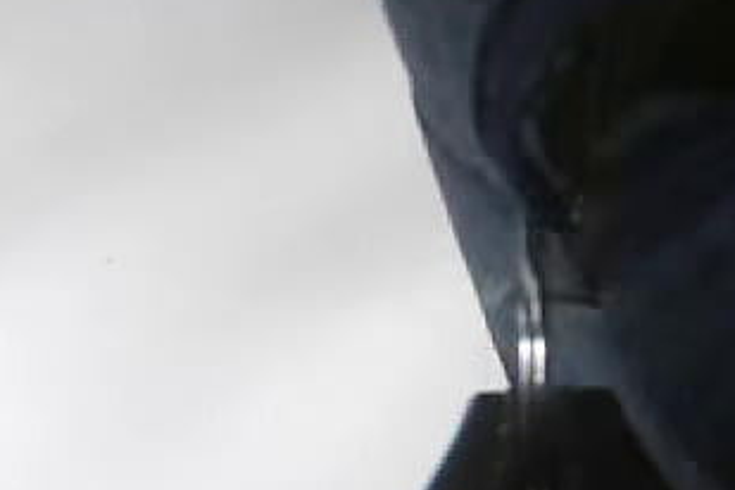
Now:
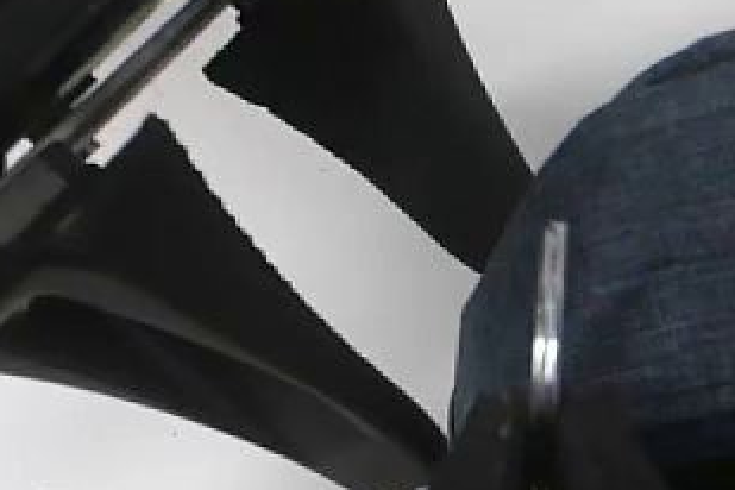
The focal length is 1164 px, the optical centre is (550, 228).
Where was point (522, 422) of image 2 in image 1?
on the gripper
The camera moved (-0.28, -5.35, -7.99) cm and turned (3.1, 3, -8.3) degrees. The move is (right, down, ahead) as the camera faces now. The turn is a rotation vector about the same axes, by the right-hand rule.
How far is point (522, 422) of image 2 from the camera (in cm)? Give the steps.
In image 1: it moves with the camera, so can't triangulate
Depth by eye ≈ 10.8 cm
